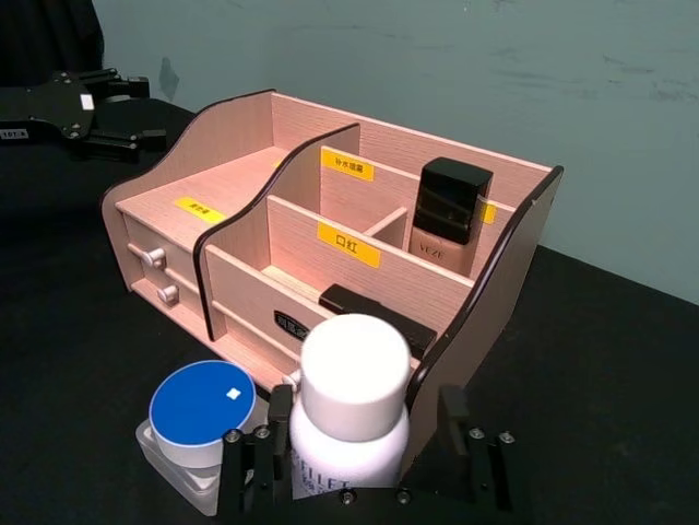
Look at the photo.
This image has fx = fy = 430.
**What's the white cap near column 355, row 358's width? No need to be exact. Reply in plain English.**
Somewhere near 4 centimeters.

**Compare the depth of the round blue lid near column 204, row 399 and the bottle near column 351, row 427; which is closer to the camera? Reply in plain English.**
It looks like the bottle is nearer.

